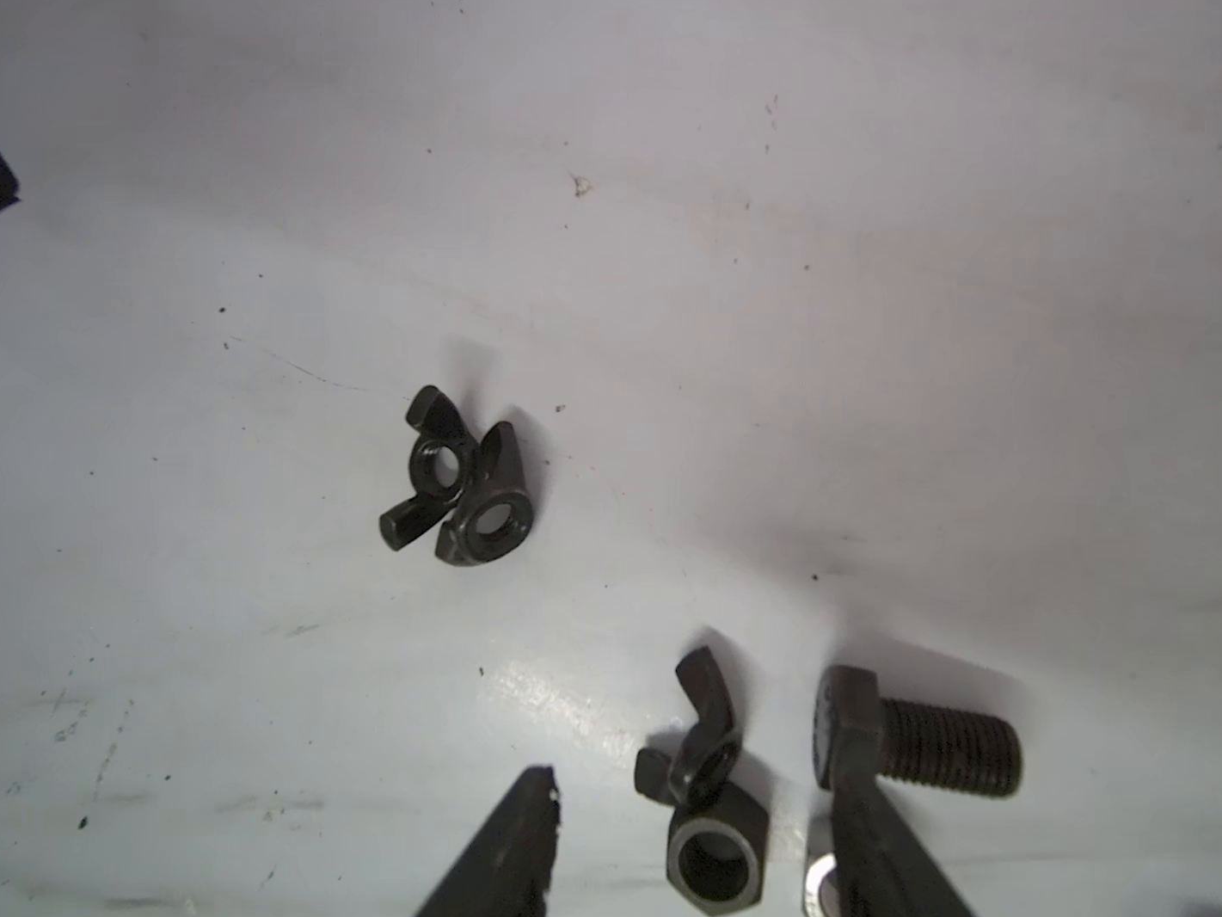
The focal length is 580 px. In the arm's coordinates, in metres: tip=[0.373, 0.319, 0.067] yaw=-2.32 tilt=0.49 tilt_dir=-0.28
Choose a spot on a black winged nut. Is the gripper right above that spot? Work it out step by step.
Black winged nut: pixel (707, 716)
Spot straight below the gripper: (740, 700)
Offset right in the image ≈ -0.007 m
Offset up in the image ≈ -0.003 m
Image right, in the arm's axes = (cos(yaw), sin(yaw)) = (cos(-2.32), sin(-2.32)) = (-0.681, -0.732)
Image up, in the arm's axes = (-sin(yaw), cos(yaw)) = (0.732, -0.681)
Move = offset right · image right + offset up · image up = -0.007 · (-0.681, -0.732) + (-0.003) · (0.732, -0.681) = (0.003, 0.007) m
New position = tip + move = (0.373, 0.319) + (0.003, 0.007) = (0.376, 0.326) m
Distance to move = √(0.003² + 0.007²) = 0.008 m
Lined up (within 0.02 m)? 0.008 < 0.02, so yes
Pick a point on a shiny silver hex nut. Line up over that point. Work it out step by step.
Shiny silver hex nut: pixel (819, 883)
Spot straight below the gripper: (740, 700)
Offset right in the image ≈ 0.020 m
Offset up in the image ≈ -0.038 m
Image right, in the arm's axes = (cos(yaw), sin(yaw)) = (cos(-2.32), sin(-2.32)) = (-0.681, -0.732)
Image up, in the arm's axes = (-sin(yaw), cos(yaw)) = (0.732, -0.681)
Move = offset right · image right + offset up · image up = 0.020 · (-0.681, -0.732) + (-0.038) · (0.732, -0.681) = (-0.041, 0.011) m
New position = tip + move = (0.373, 0.319) + (-0.041, 0.011) = (0.332, 0.330) m
Distance to move = √((-0.041)² + 0.011²) = 0.042 m
Already lined up (within 0.02 m)? 0.042 ≥ 0.02, so no
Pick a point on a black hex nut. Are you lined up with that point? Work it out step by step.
Black hex nut: pixel (718, 863)
Spot straight below the gripper: (740, 700)
Offset right in the image ≈ -0.005 m
Offset up in the image ≈ -0.040 m
Image right, in the arm's axes = (cos(yaw), sin(yaw)) = (cos(-2.32), sin(-2.32)) = (-0.681, -0.732)
Image up, in the arm's axes = (-sin(yaw), cos(yaw)) = (0.732, -0.681)
Move = offset right · image right + offset up · image up = -0.005 · (-0.681, -0.732) + (-0.040) · (0.732, -0.681) = (-0.026, 0.031) m
New position = tip + move = (0.373, 0.319) + (-0.026, 0.031) = (0.347, 0.350) m
Distance to move = √((-0.026)² + 0.031²) = 0.040 m
Lined up (within 0.02 m)? 0.040 ≥ 0.02, so no
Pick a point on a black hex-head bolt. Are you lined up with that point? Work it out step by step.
Black hex-head bolt: pixel (920, 741)
Spot straight below the gripper: (740, 700)
Offset right in the image ≈ 0.040 m
Offset up in the image ≈ -0.001 m
Image right, in the arm's axes = (cos(yaw), sin(yaw)) = (cos(-2.32), sin(-2.32)) = (-0.681, -0.732)
Image up, in the arm's axes = (-sin(yaw), cos(yaw)) = (0.732, -0.681)
Move = offset right · image right + offset up · image up = 0.040 · (-0.681, -0.732) + (-0.001) · (0.732, -0.681) = (-0.028, -0.029) m
New position = tip + move = (0.373, 0.319) + (-0.028, -0.029) = (0.345, 0.290) m
Distance to move = √((-0.028)² + (-0.029)²) = 0.040 m
Lined up (within 0.02 m)? 0.040 ≥ 0.02, so no
